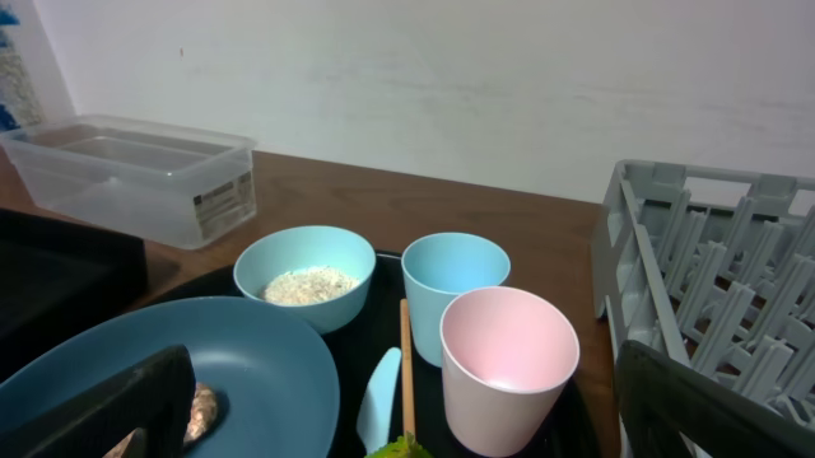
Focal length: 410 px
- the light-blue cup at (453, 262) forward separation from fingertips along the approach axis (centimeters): 21.2
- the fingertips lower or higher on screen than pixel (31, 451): higher
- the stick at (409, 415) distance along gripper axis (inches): 4.9
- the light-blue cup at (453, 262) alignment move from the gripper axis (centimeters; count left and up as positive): (-3.8, -8.9)
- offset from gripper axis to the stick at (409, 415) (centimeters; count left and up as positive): (-0.3, -15.5)
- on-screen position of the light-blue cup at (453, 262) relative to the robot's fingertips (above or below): above
